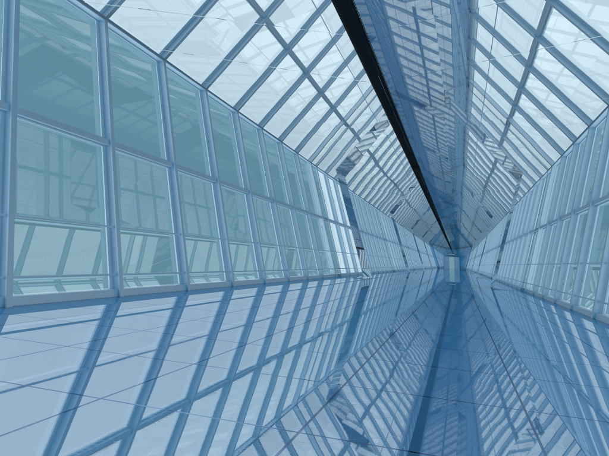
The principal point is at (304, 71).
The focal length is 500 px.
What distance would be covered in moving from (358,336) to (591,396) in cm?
226

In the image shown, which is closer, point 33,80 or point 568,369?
point 568,369

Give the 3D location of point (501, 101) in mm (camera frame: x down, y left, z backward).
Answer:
(632, -4084, -10430)

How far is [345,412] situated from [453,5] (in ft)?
16.0

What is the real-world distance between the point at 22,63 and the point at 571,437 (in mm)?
54306

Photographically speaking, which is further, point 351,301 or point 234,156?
point 234,156

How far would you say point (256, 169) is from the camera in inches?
1374

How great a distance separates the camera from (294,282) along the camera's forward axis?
45.4ft

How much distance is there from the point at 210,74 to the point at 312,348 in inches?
295

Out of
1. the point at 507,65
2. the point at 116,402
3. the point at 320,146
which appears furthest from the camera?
the point at 320,146

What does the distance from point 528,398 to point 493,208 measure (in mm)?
30672

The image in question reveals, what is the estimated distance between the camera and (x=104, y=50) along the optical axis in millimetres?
8781

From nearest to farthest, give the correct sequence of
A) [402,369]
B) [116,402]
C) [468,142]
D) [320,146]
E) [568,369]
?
[116,402] → [402,369] → [568,369] → [468,142] → [320,146]

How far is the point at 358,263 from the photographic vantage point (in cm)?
2012

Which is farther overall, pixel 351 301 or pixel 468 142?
pixel 468 142

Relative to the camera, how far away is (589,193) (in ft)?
77.7

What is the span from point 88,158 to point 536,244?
3606 cm

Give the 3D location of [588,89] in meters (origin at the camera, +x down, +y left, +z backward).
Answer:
(0.37, -5.85, -10.37)

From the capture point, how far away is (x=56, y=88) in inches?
1846

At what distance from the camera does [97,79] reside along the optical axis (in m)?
46.2

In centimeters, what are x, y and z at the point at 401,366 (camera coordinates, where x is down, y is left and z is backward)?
(217, -71, -369)

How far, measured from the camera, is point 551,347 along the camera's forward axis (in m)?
5.15

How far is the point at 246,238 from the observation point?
3103 cm
